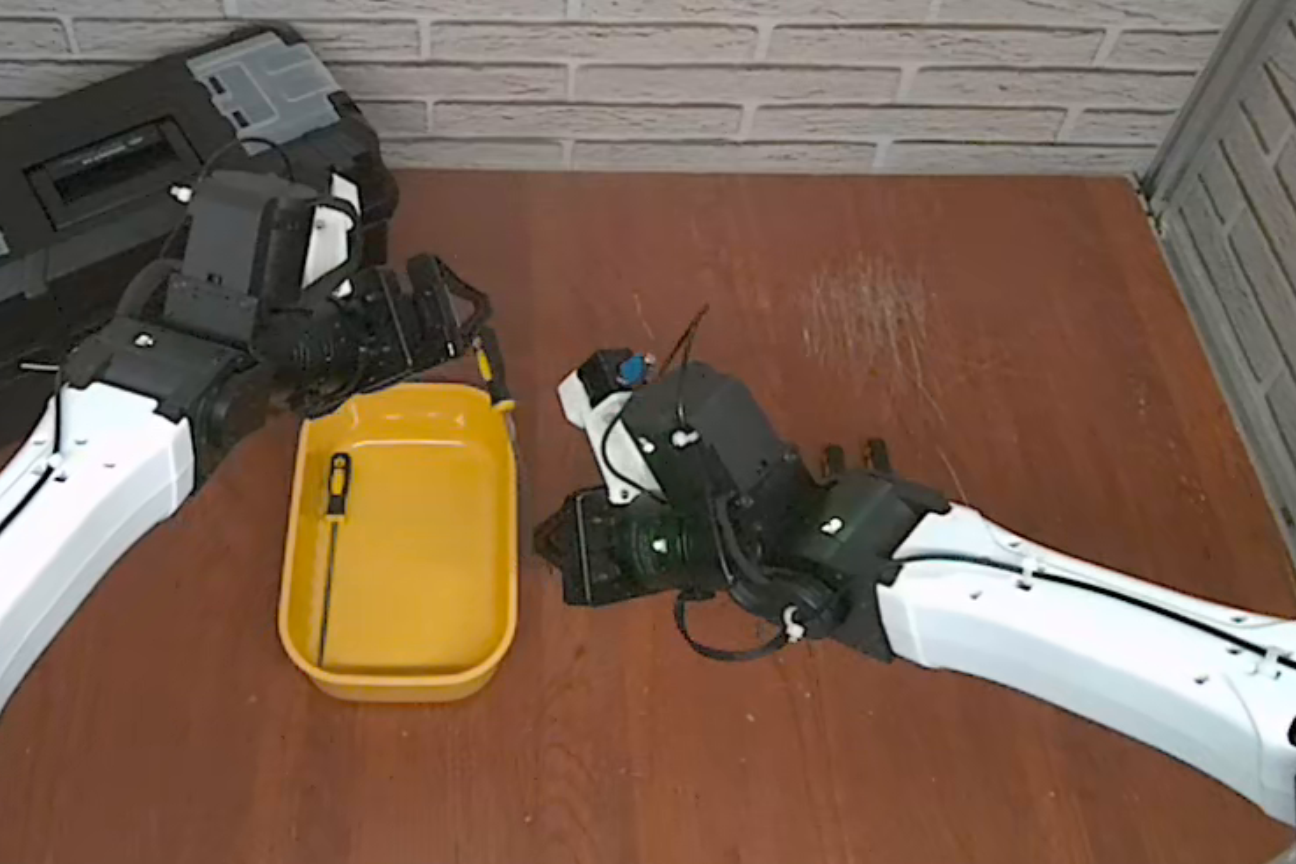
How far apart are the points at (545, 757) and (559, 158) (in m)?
0.599
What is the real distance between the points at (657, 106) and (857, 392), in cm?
33.3
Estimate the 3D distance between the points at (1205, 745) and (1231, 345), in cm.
81.3
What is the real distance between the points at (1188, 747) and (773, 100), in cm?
80.0
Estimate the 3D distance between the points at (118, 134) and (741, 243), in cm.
56.5
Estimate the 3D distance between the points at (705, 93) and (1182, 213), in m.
0.504
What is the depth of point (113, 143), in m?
1.007
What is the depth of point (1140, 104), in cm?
120.5
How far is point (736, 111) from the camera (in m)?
1.214
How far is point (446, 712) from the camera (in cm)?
90.6
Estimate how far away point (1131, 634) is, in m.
0.508
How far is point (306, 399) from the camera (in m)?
0.720
